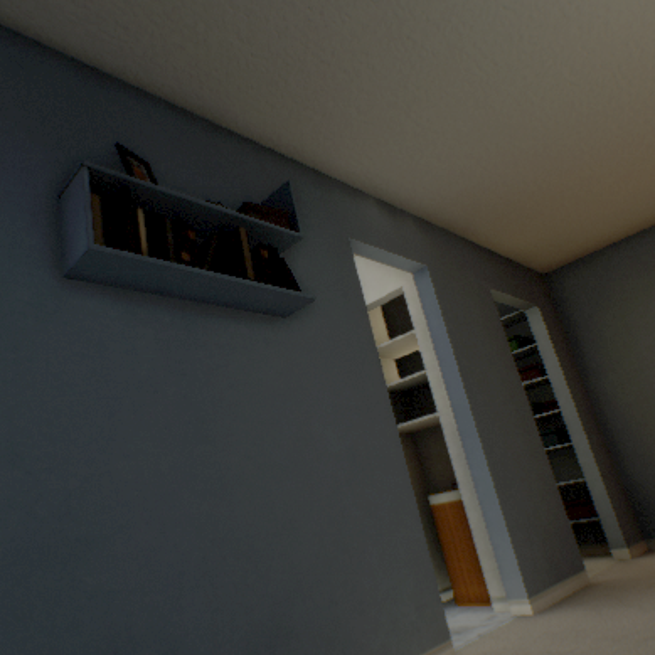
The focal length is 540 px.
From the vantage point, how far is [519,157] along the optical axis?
3.46 meters

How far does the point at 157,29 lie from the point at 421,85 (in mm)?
1261

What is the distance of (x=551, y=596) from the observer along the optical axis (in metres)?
3.16

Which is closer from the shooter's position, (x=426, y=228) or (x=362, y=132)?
(x=362, y=132)

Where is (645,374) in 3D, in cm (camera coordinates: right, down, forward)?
(259, 41, 479)

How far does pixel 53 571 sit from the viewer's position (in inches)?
51.2

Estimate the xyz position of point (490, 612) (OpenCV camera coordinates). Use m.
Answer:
(0.92, 1.65, 3.18)

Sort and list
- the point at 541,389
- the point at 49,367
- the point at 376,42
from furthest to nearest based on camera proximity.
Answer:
1. the point at 541,389
2. the point at 376,42
3. the point at 49,367

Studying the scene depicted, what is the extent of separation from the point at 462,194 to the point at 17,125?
108 inches

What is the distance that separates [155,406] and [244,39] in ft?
4.95

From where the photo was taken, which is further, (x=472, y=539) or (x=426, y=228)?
(x=426, y=228)

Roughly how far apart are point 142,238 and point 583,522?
4.71 meters

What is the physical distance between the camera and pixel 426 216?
3.87 m

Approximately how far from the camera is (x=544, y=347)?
192 inches

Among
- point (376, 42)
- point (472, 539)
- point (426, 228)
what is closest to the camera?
point (376, 42)

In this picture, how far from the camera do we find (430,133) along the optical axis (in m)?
3.04

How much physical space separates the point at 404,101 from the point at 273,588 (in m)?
2.28

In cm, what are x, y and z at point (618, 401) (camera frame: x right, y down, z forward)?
(244, 65, 488)

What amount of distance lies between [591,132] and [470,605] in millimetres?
2963

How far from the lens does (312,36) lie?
7.41ft

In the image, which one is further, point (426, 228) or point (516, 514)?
point (426, 228)

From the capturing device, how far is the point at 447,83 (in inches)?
107

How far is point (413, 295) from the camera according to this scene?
150 inches
